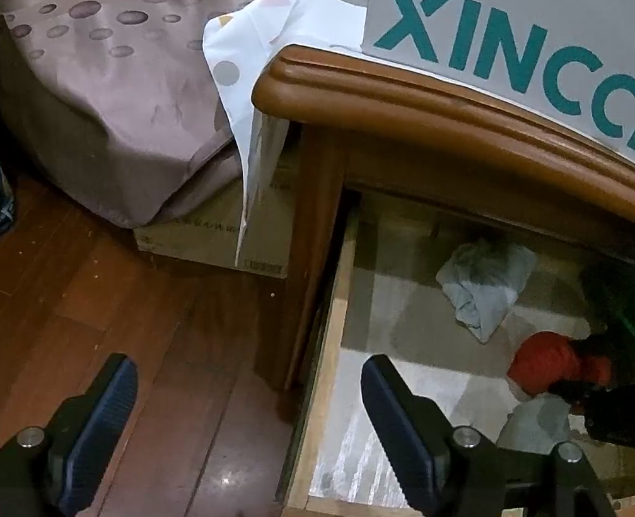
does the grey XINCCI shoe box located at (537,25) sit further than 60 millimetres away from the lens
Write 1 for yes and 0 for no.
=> 1
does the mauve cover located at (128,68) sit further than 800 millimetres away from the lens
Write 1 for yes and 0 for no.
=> 0
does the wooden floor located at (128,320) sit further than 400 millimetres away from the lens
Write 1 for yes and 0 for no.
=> 1
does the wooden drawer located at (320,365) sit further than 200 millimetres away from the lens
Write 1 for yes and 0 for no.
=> 1
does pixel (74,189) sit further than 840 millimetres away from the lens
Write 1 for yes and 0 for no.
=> 0
